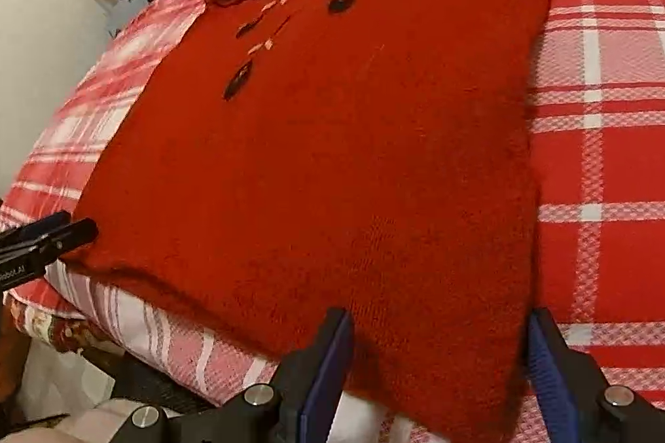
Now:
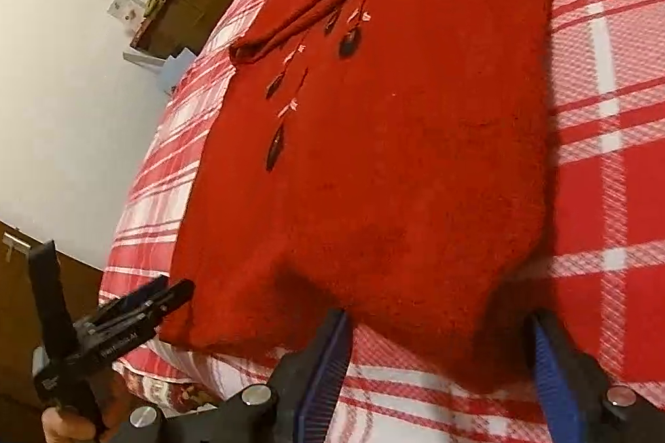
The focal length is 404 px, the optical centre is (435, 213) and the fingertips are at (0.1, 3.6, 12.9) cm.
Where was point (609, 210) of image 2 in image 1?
[587, 173]
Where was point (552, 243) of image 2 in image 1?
[532, 194]
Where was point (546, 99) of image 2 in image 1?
[535, 80]
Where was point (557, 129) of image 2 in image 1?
[543, 104]
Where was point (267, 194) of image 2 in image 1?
[221, 121]
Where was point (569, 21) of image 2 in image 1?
[563, 26]
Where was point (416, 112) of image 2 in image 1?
[404, 71]
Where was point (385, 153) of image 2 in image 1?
[366, 100]
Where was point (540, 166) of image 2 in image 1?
[525, 132]
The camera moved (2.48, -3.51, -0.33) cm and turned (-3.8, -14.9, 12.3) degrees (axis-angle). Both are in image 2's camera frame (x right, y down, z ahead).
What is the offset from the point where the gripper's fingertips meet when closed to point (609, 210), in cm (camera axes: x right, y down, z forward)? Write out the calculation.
In image 1: (587, 173)
Lens distortion: small
Without the rotation = (587, 173) rotated by (3.8, 14.9, -12.3) degrees = (707, 89)
Parallax in y = 89 - 210 = -121 px
Pixels from centre = 89 - 213 = -124 px
Depth = (focal length × move down - pixels from centre × move ahead) / parallax = (404 × (-3.51) - (-124) × (-0.33)) / (-121) = (-1418.04 - 40.92) / (-121) = -1458.96 / (-121) = 12.1 cm
Right of the camera ≈ 5.6 cm
Down from the camera ≈ -0.1 cm
Offset = (right, down, depth) - fingertips = (5.6, -0.1, 12.1) - (0.1, 3.6, 12.9) = (5.5, -3.7, -0.8) cm
Would closing now pinch that exact spot? no
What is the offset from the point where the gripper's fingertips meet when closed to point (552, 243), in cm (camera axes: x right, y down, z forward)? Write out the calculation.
In image 1: (532, 194)
Lens distortion: small
Without the rotation = (532, 194) rotated by (3.8, 14.9, -12.3) degrees = (643, 129)
Parallax in y = 129 - 243 = -114 px
Pixels from centre = 129 - 213 = -84 px
Depth = (focal length × move down - pixels from centre × move ahead) / parallax = (404 × (-3.51) - (-84) × (-0.33)) / (-114) = (-1418.04 - 27.72) / (-114) = -1445.76 / (-114) = 12.7 cm
Right of the camera = (x - centre x) × depth / focal length = (552 - 435) × 12.7 / 404 = 3.7 cm
Down from the camera = (y - centre y) × depth / focal length = (243 - 213) × 12.7 / 404 = 0.9 cm
Offset = (right, down, depth) - fingertips = (3.7, 0.9, 12.7) - (0.1, 3.6, 12.9) = (3.6, -2.7, -0.2) cm
Would closing now pinch that exact spot? no
